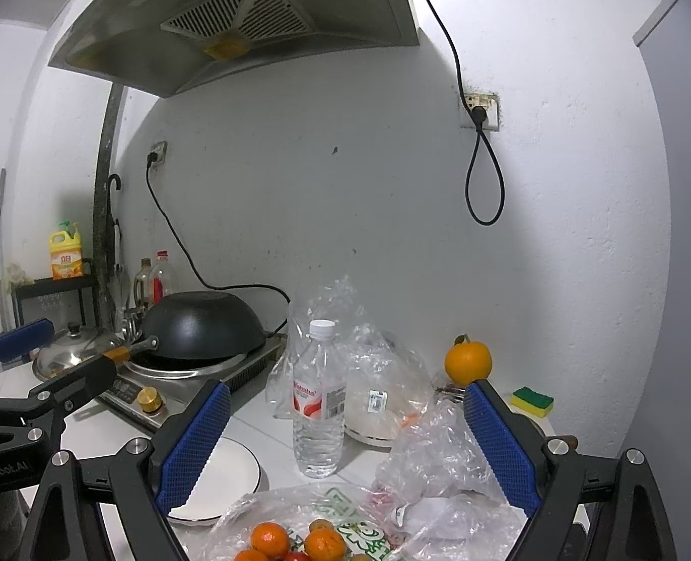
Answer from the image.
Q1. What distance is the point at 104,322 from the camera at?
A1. 95.1 centimetres

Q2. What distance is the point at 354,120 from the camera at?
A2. 66.5 centimetres

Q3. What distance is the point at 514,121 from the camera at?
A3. 54.7 centimetres

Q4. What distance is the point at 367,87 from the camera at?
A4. 64.4 centimetres

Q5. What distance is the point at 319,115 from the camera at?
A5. 69.1 centimetres

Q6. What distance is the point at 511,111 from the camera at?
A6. 54.4 centimetres

